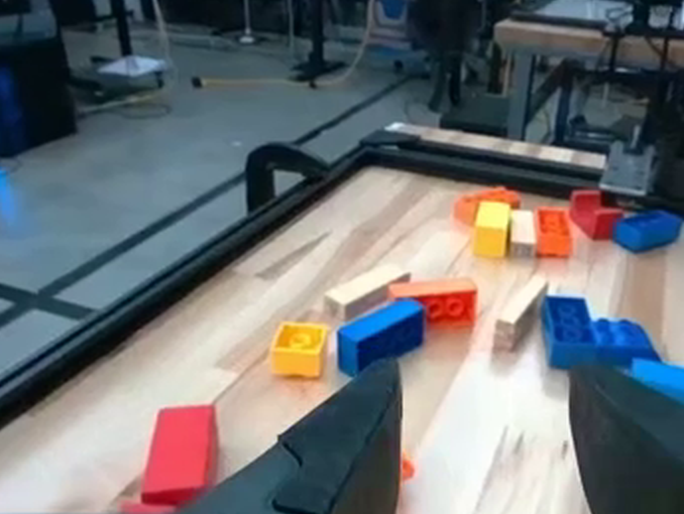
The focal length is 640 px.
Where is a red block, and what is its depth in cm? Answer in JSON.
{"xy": [177, 479], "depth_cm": 31.1}
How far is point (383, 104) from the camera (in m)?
4.429
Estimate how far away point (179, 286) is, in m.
0.508
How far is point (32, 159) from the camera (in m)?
3.235
